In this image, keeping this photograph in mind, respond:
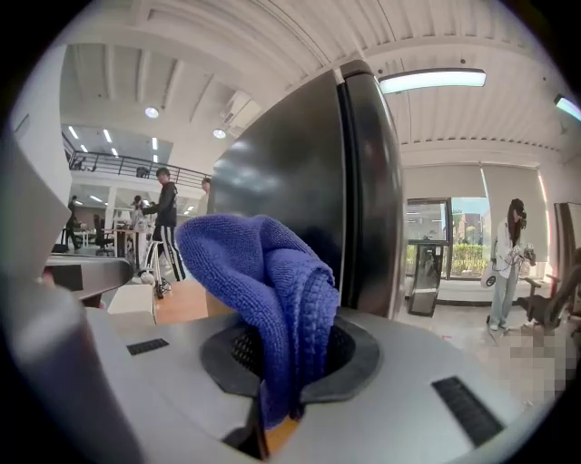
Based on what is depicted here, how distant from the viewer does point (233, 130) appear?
4.698 metres

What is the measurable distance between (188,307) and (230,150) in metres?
0.618

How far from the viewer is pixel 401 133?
1.739m

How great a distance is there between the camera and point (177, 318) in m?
0.366

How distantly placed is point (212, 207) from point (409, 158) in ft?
11.071

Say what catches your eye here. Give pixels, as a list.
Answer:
- fridge [313, 191]
- cloth [273, 282]

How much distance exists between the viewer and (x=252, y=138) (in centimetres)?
19.8

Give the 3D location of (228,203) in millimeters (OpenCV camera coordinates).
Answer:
(-129, -60, 249)

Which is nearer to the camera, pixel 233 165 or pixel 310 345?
pixel 310 345

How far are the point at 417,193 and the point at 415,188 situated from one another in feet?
0.323

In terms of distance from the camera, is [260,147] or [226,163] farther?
[226,163]

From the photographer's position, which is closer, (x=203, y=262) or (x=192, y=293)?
(x=203, y=262)

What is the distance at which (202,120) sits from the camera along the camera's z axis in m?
4.275

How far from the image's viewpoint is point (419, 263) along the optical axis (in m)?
1.664

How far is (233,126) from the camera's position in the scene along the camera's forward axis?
4.337 m

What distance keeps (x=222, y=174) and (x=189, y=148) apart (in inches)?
272.28

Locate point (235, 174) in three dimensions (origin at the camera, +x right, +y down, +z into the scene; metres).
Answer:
(-0.110, -0.111, 0.233)

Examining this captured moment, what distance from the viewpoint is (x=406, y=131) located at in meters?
1.659
